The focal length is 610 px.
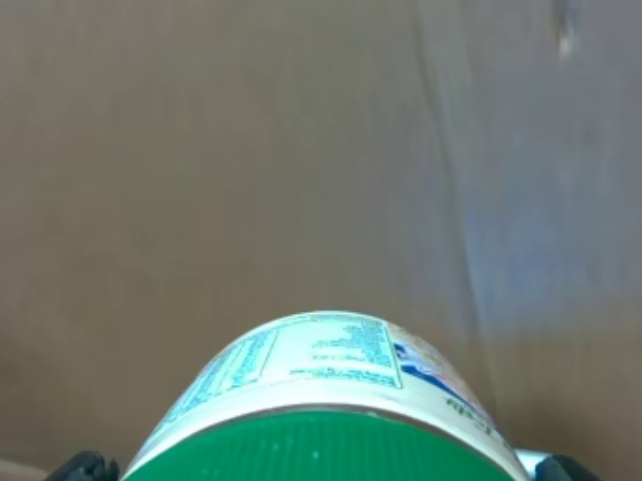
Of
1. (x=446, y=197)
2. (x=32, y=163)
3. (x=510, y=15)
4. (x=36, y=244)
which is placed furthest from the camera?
(x=36, y=244)

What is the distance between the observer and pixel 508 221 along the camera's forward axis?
8.78 inches

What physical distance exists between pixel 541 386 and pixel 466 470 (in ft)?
0.649

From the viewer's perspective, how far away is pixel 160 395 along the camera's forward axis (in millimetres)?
355

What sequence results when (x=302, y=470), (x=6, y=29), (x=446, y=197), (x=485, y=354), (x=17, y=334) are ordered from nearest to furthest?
(x=302, y=470) → (x=446, y=197) → (x=485, y=354) → (x=6, y=29) → (x=17, y=334)

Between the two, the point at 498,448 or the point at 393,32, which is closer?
the point at 498,448

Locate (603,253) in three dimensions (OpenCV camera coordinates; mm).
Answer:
(101, 5, 214)

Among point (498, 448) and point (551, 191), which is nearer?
point (498, 448)

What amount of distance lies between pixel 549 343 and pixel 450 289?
0.045 metres

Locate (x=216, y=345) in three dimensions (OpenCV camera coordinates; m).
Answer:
(-0.054, 0.055, 0.315)

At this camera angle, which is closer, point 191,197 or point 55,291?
point 191,197

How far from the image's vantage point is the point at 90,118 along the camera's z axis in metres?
0.280

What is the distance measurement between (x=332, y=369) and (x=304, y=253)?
0.182 meters

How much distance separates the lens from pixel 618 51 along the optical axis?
7.29 inches

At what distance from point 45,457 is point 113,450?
0.264ft

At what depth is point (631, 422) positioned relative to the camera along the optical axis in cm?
23.9

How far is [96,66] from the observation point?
0.266m

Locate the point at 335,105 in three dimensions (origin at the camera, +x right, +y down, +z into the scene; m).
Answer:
(0.006, -0.050, 0.230)

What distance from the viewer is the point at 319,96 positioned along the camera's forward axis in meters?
0.231

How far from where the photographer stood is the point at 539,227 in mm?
219

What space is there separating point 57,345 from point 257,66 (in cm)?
23.5

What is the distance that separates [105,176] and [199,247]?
5.6cm

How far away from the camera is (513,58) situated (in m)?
0.198
